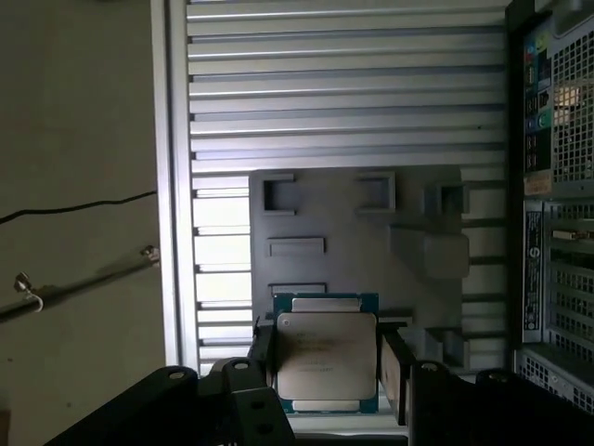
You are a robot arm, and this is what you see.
**What distance is the cpu at column 327, row 357 from the camera at? No need to be exact.**
Roughly 156 mm.

**If I'm looking through this camera, how far away is the point at column 32, row 198? No need to be exact.**
1195 mm.

**what's the gap in depth from the point at column 341, row 428 to the point at column 105, row 223
No need to be exact.**
by 808 mm

**Tell me if the point at column 365, row 269 is nearer to the camera than 800 mm.**
yes

**What depth would a depth sensor at the camera report for the point at column 331, row 237? No need to be exact.**
The depth is 377 mm.

**Report the point-to-point distance between the point at column 32, row 198 and the cpu at column 327, row 357. No need to be exact.**
I'd say 1376 mm.

**The point at column 185, row 59 is how far from the camera? No need to be exact.**
The point at column 185, row 59 sits about 377 mm away.

